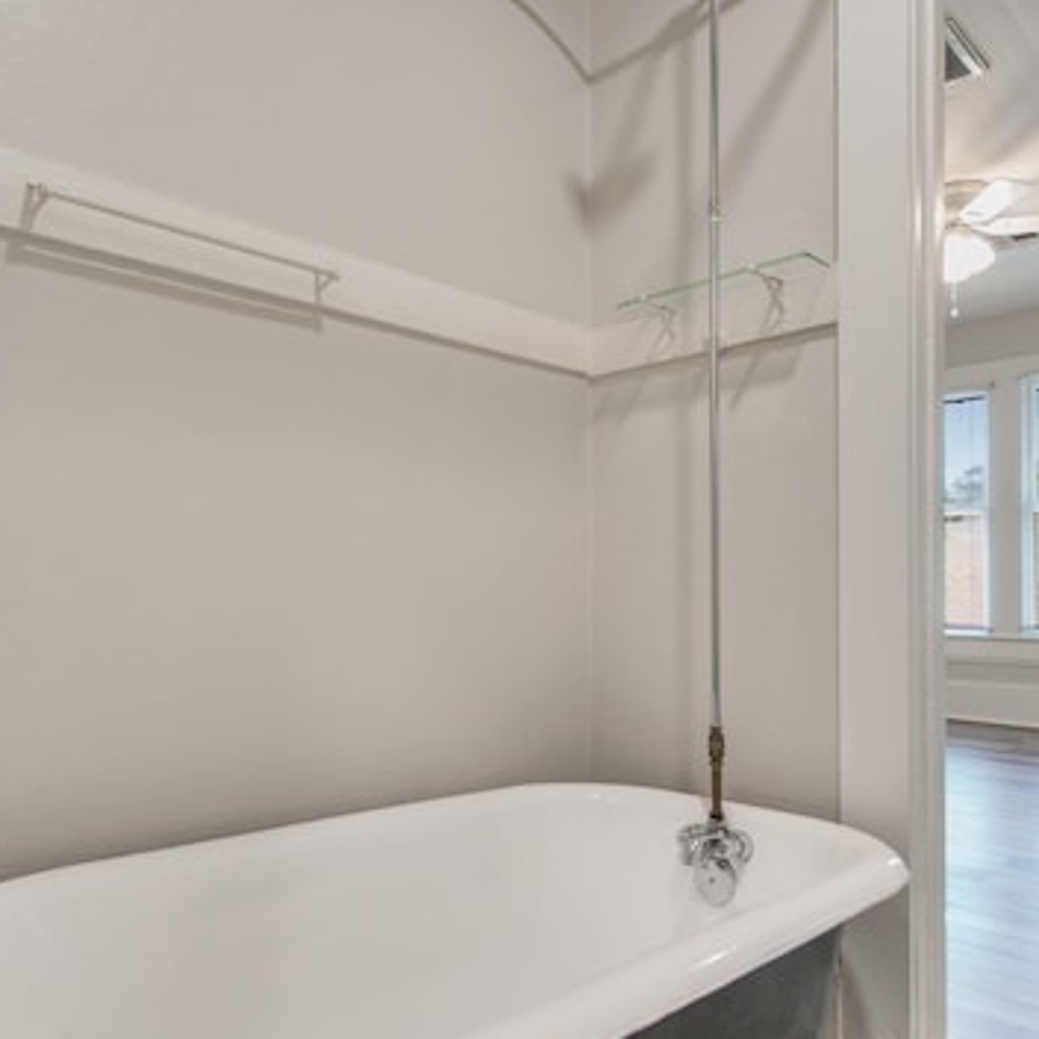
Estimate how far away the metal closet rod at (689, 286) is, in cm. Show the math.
Endpoints: (620, 309), (825, 257)
Physical size ≈ 38.7 cm
Size in the image = sqrt((825 - 620)^2 + (309 - 257)^2) = 211 px
Focal length ≈ 880 px
Depth = focal length * physical size / size in the image = 880 * 38.7 / 211 = 161.4 cm
